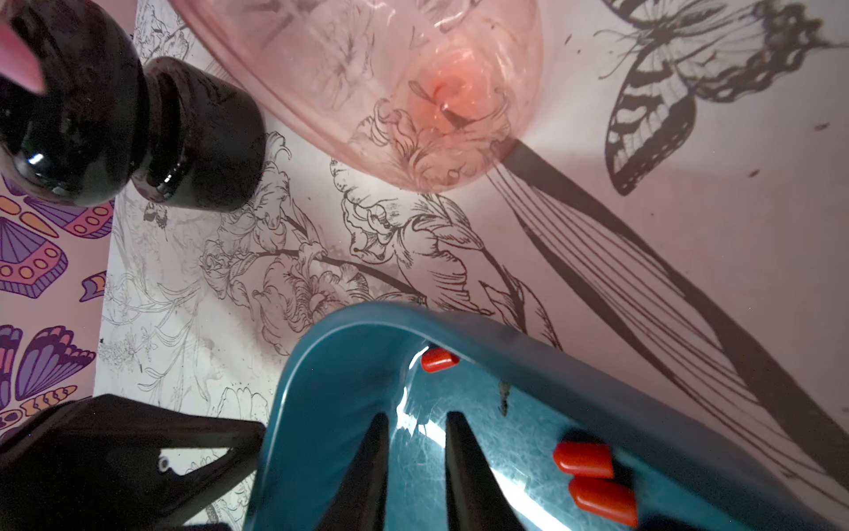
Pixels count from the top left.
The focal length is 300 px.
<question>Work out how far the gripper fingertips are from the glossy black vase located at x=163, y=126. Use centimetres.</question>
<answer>20.9 cm</answer>
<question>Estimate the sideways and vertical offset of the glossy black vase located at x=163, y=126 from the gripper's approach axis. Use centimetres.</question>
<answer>15.0 cm left / 7.5 cm up</answer>
